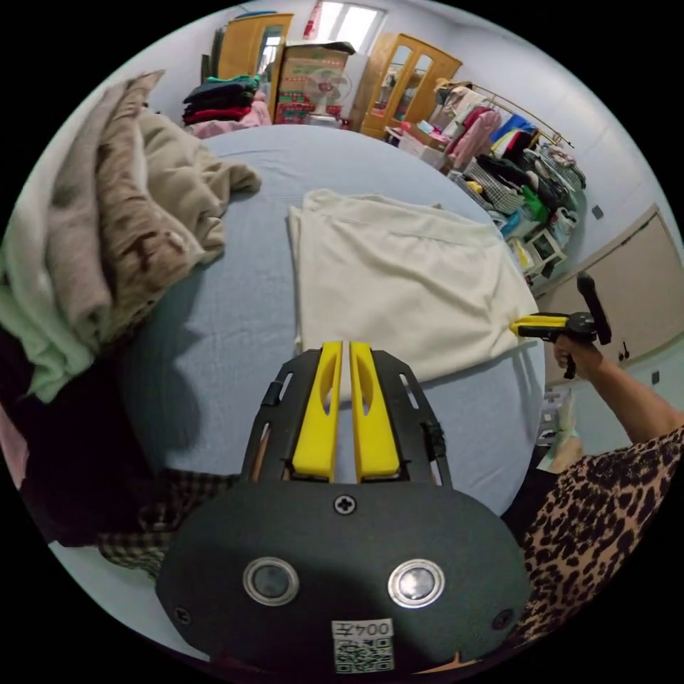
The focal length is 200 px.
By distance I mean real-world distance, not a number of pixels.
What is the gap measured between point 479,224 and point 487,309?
0.378 m

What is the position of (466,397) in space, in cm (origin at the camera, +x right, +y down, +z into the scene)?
(21.0, 8.3, 29.9)

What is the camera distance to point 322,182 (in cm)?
37.5

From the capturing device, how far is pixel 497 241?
0.492m

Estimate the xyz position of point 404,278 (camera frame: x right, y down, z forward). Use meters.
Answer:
(0.102, -0.115, 0.315)

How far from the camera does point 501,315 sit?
0.367 m

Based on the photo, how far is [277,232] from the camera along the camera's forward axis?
305 millimetres

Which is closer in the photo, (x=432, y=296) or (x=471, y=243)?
(x=432, y=296)

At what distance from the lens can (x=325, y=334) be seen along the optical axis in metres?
0.254

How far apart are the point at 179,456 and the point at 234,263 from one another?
0.287m

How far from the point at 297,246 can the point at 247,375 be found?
0.208 m

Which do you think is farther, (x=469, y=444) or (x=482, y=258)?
(x=482, y=258)

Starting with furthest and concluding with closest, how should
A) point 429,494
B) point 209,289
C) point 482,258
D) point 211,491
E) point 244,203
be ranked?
point 482,258 → point 244,203 → point 209,289 → point 211,491 → point 429,494

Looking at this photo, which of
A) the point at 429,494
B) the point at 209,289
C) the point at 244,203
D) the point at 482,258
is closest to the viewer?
the point at 429,494

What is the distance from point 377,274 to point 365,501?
0.308 meters

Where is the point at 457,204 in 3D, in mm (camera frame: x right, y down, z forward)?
(374, -467, 492)

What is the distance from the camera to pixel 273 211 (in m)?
0.318

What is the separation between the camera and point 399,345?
0.898 ft

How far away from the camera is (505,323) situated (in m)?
0.356

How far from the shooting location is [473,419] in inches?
11.50

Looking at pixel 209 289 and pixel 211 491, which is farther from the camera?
pixel 209 289

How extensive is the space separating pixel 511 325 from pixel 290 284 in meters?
0.463

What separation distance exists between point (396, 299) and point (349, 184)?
1.118 feet
